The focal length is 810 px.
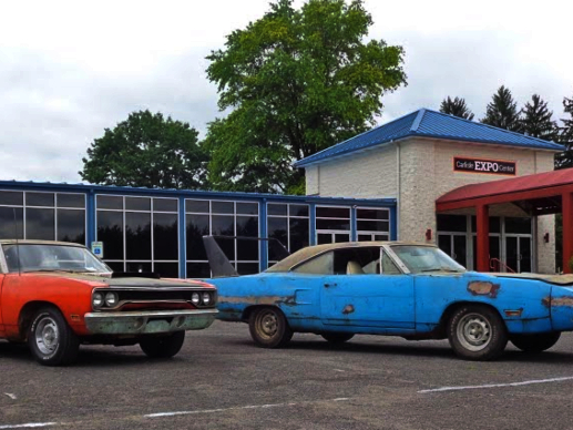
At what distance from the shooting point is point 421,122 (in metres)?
37.4

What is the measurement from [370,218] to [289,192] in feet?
43.1

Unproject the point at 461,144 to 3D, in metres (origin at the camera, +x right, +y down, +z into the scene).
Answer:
(7.86, -3.16, 36.90)

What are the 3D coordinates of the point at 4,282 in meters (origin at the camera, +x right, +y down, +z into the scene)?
(-3.27, 0.78, 9.31)

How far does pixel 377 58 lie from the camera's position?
51.7 metres

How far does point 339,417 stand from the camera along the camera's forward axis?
6.02 m

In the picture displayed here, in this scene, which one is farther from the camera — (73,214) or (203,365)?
(73,214)

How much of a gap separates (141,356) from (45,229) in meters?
20.6

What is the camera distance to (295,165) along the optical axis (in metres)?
43.6

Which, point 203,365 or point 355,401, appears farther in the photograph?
point 203,365

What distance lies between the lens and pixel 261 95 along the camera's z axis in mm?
49260

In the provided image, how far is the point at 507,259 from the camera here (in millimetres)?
38850

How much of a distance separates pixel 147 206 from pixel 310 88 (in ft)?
57.1

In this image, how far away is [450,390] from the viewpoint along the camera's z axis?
7.29 metres

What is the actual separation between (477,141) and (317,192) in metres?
9.18

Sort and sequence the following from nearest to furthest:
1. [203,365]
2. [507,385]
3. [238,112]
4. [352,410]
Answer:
[352,410]
[507,385]
[203,365]
[238,112]

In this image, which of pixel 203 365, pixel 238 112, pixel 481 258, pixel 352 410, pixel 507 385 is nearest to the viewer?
pixel 352 410

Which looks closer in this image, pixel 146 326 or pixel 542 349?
pixel 146 326

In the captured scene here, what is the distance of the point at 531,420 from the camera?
594 centimetres

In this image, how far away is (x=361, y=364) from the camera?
365 inches

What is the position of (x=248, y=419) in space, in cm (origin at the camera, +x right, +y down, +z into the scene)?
(-27, 148, 588)

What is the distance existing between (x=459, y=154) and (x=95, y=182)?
42.7 m

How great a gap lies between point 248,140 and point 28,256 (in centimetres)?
3906
